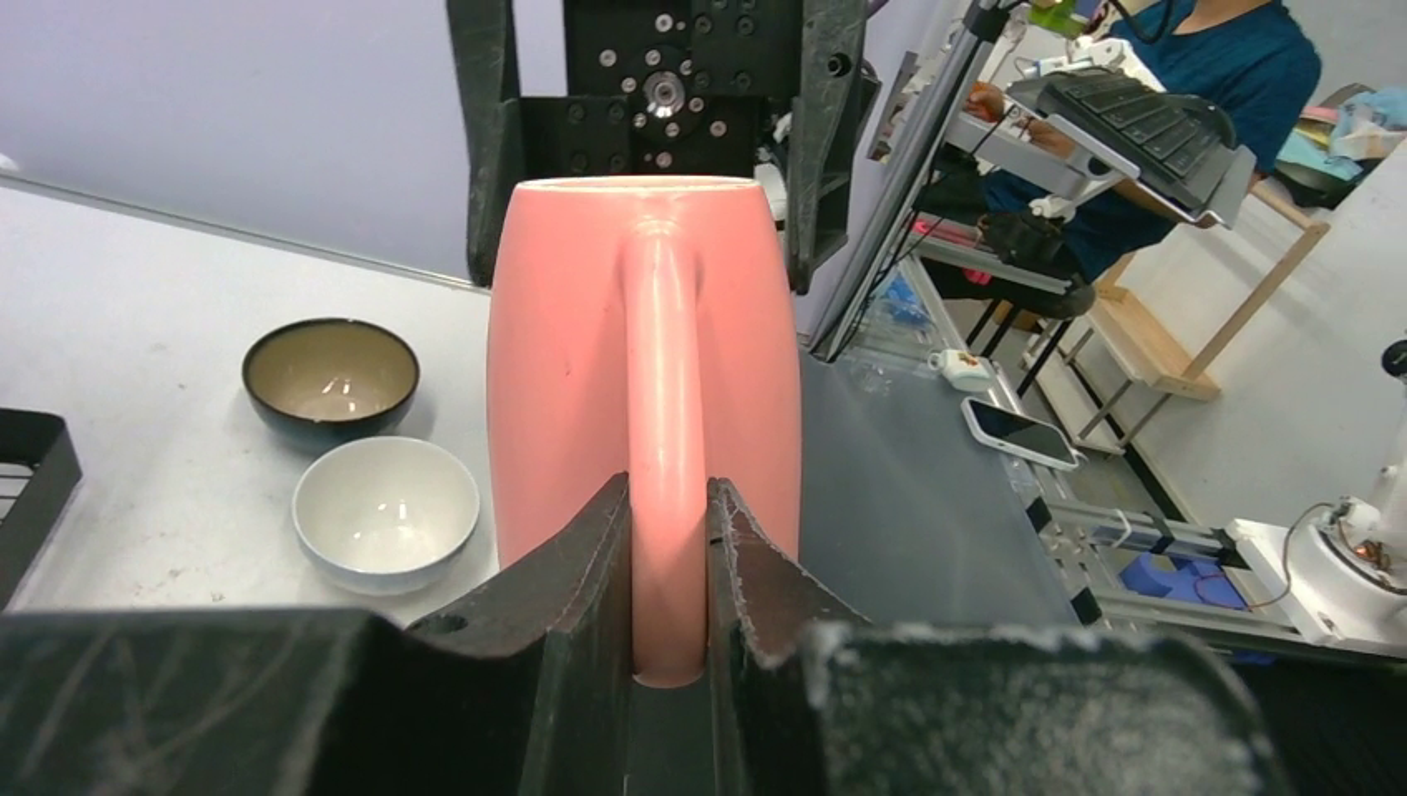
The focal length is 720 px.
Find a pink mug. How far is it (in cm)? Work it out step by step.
Position in the image: (642, 332)
Opposite edges: (644, 176), (644, 682)
Span in the image = 682 − 176 = 506 px
Real span ≈ 9.6 cm
Distance from the camera = focal length × real span / span in the image = 720 × 9.6 / 506 = 13.7 cm
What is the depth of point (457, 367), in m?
0.692
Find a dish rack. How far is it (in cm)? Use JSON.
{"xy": [42, 473], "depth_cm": 42.0}
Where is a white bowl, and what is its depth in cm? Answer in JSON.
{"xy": [389, 493], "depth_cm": 52.1}
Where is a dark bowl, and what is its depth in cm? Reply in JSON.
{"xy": [329, 365], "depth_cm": 58.9}
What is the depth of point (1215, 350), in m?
2.421
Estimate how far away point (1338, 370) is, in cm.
208.3
